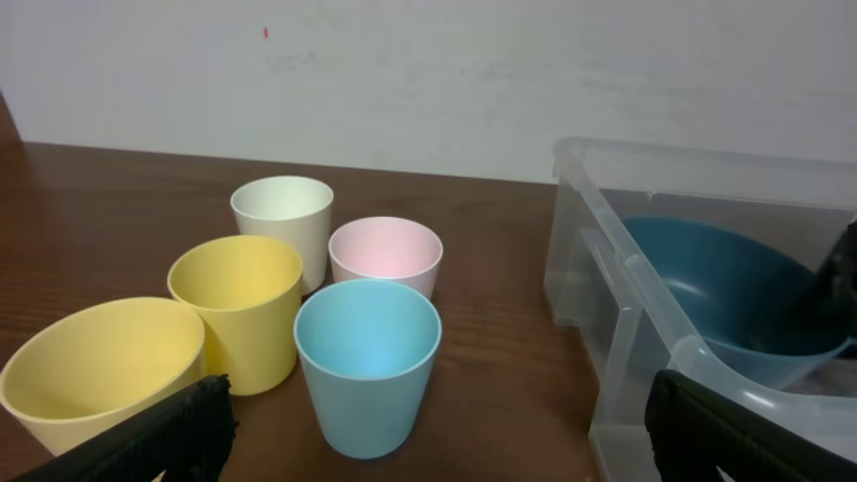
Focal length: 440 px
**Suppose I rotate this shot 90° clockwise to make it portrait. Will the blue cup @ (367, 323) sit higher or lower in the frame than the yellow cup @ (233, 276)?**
lower

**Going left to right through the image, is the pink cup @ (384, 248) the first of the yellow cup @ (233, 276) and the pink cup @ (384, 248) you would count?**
no

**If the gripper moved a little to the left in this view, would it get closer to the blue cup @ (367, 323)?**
yes

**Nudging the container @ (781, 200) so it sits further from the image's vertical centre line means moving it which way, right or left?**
right

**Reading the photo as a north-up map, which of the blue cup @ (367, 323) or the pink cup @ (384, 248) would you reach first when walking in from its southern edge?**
the blue cup

